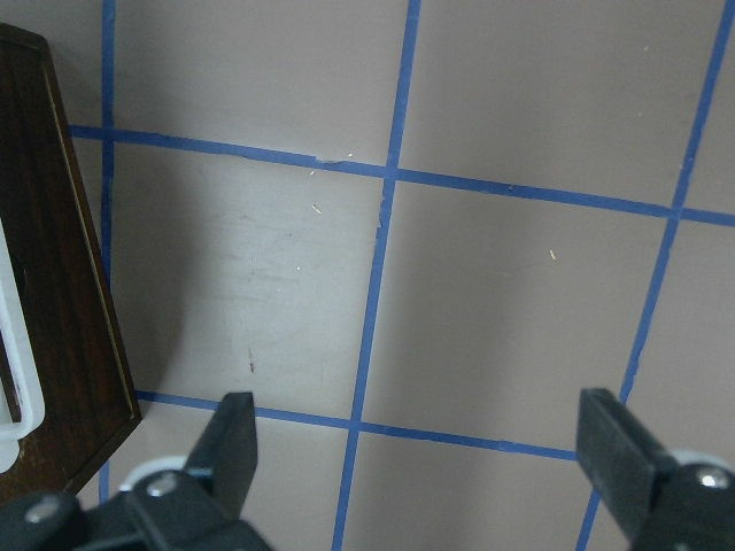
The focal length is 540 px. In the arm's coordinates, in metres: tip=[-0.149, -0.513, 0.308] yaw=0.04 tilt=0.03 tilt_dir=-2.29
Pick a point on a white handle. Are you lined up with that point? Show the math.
White handle: pixel (14, 330)
Spot straight below the gripper: (405, 238)
Offset right in the image ≈ -0.230 m
Offset up in the image ≈ -0.026 m
Image right, in the arm's axes = (cos(yaw), sin(yaw)) = (cos(0.04), sin(0.04)) = (0.999, 0.040)
Image up, in the arm's axes = (-sin(yaw), cos(yaw)) = (-0.040, 0.999)
Move = offset right × image right + offset up × image up = -0.230 × (0.999, 0.040) + (-0.026) × (-0.040, 0.999) = (-0.229, -0.035) m
Target = tip + move = (-0.149, -0.513) + (-0.229, -0.035) = (-0.378, -0.548) m
Length of the move = √((-0.229)² + (-0.035)²) = 0.232 m
Lined up (within 0.02 m)? 0.232 ≥ 0.02, so no
